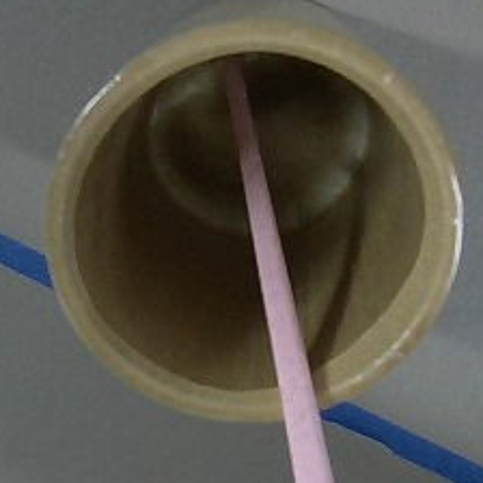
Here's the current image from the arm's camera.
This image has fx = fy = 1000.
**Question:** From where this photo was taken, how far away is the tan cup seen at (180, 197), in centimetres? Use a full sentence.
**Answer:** The tan cup seen at (180, 197) has a depth from the camera of 31.4 cm.

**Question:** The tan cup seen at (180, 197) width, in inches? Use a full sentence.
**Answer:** In reality, the tan cup seen at (180, 197) is 3.2 in wide.

